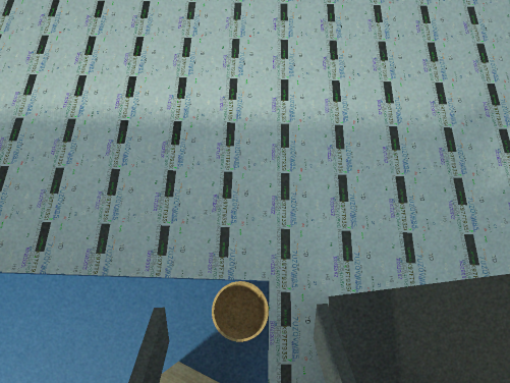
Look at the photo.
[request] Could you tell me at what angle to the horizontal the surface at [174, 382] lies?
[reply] 90°
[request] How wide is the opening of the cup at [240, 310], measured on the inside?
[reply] 0.074 m
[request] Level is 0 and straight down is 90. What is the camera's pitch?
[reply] 70°
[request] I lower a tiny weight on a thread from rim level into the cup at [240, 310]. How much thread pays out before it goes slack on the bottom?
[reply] 0.069 m
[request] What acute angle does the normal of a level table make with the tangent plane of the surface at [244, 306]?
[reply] 90°
